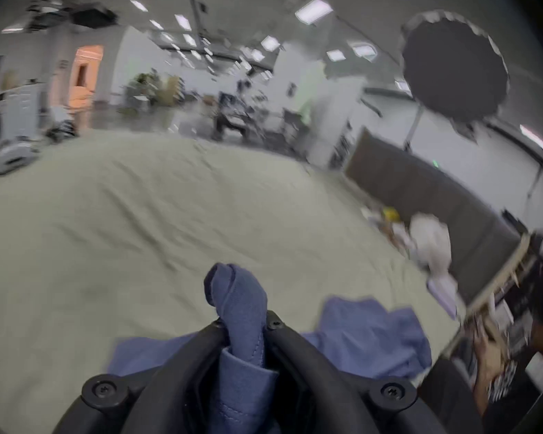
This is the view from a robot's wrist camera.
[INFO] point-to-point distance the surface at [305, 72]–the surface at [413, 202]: 400.2 centimeters
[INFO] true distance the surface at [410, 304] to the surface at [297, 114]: 390.9 centimeters
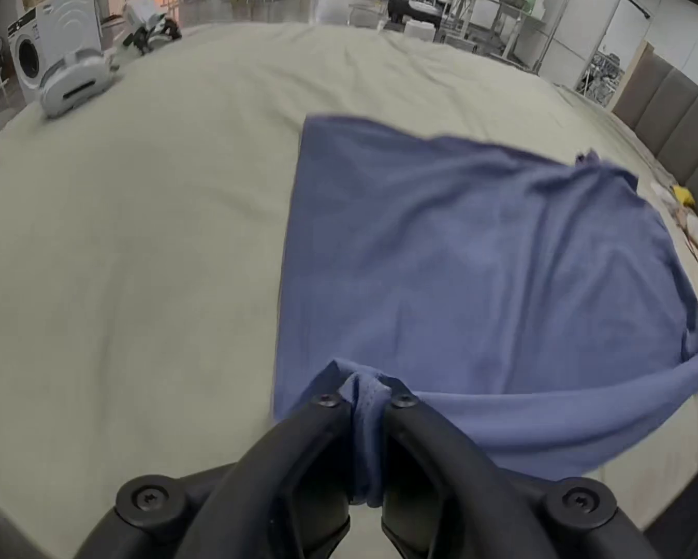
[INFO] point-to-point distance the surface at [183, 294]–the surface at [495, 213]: 29.9 centimeters
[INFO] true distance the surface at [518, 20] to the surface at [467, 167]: 409.3 centimeters
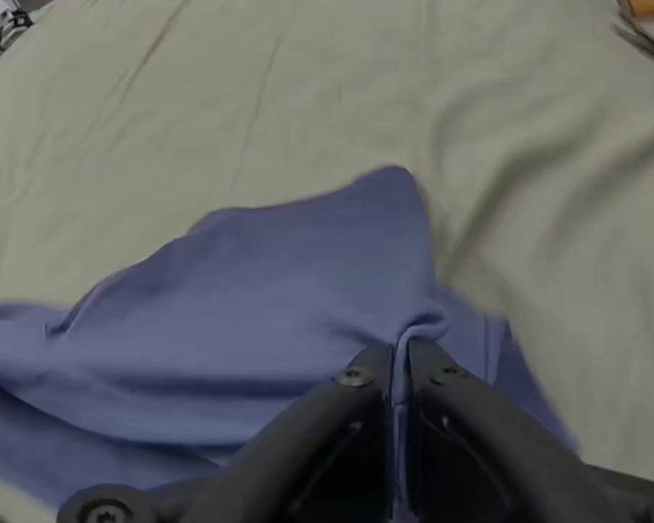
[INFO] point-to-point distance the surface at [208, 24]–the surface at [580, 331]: 53.4 centimeters
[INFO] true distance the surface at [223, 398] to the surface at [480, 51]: 32.6 centimeters
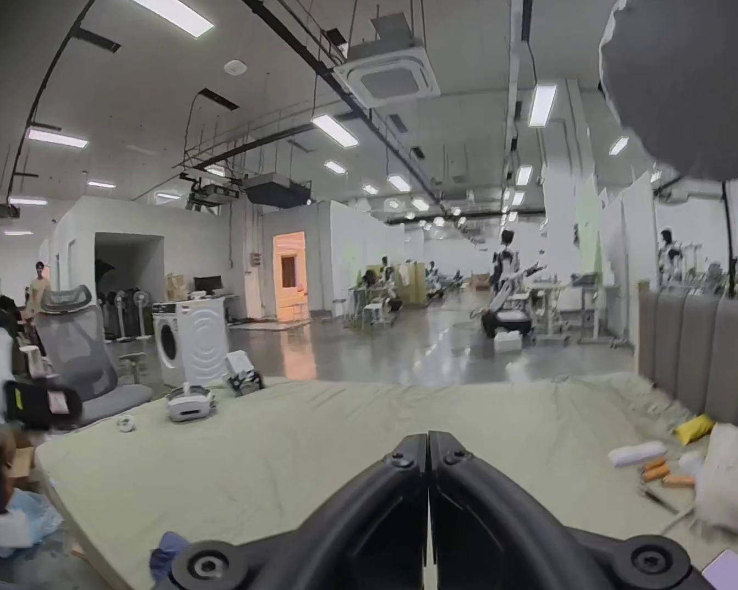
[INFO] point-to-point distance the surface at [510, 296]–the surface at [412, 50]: 346.6 centimeters
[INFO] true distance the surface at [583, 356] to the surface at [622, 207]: 177.8 centimeters
